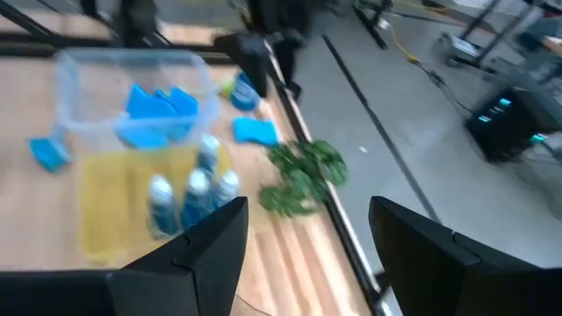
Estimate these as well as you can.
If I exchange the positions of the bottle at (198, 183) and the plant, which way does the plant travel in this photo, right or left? Left.
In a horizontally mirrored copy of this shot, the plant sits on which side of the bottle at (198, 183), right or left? Left.
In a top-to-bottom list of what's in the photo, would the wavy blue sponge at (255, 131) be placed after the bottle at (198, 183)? No.
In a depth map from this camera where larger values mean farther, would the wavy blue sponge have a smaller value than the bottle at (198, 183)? No.
